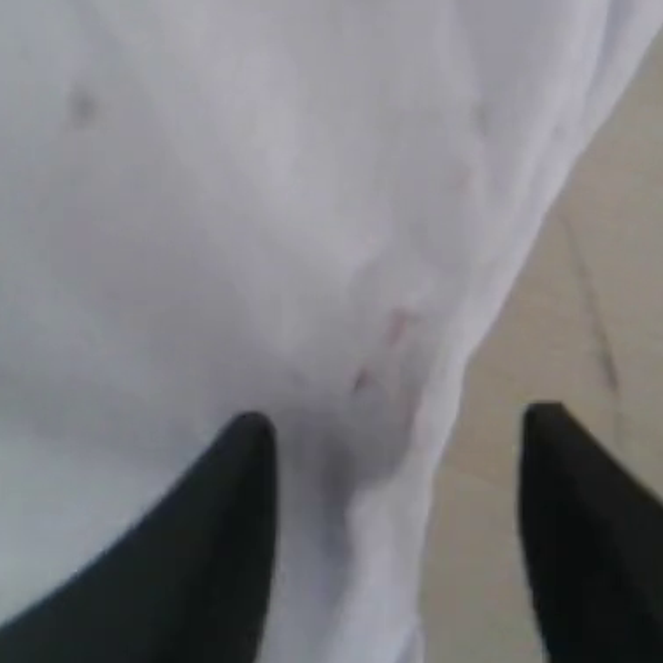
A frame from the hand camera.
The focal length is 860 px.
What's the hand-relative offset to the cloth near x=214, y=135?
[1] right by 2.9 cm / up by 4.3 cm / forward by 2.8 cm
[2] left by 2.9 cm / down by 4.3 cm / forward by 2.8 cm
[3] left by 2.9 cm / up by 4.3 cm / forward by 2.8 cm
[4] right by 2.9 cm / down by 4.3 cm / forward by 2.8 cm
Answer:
[3]
